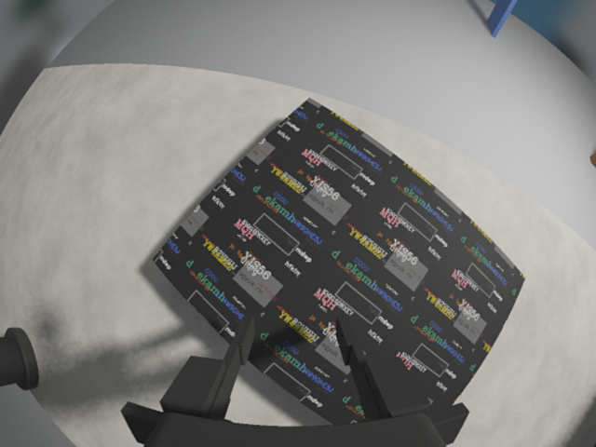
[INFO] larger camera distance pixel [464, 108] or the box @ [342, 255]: pixel [464, 108]
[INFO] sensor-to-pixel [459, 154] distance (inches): 8.0
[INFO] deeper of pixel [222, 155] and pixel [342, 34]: pixel [342, 34]
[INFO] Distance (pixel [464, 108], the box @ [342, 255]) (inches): 65.1
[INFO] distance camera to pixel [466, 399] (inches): 5.8
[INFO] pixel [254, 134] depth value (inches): 8.4
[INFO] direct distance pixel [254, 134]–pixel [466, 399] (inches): 12.2
